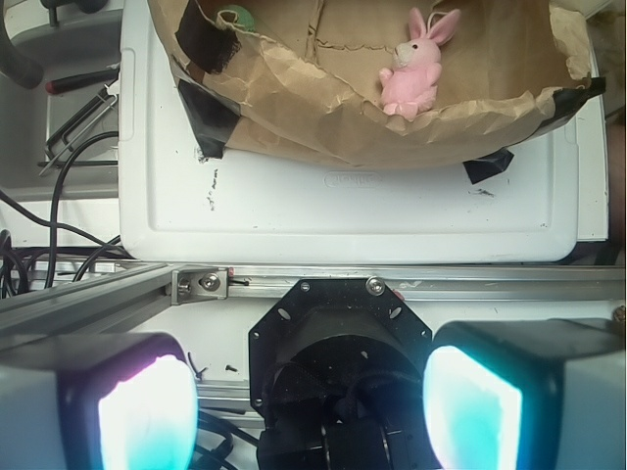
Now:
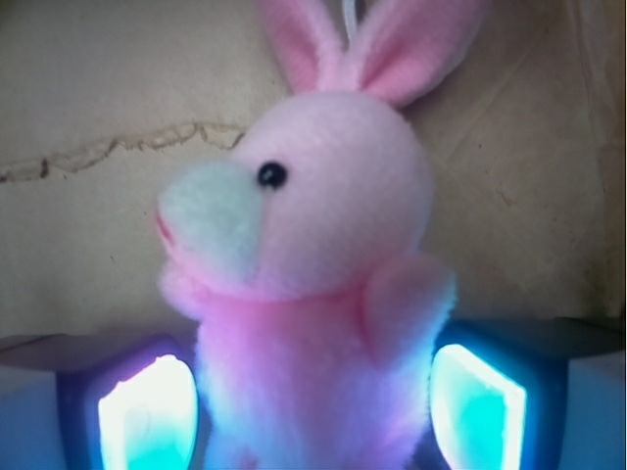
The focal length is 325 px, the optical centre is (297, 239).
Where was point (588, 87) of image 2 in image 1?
[487, 57]
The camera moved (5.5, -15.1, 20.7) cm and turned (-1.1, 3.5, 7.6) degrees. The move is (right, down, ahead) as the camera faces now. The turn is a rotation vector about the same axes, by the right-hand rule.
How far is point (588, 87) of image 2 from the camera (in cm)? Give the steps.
In image 1: (487, 57)
Lens distortion: too large to triangulate
Estimated depth ≈ 7.5 cm
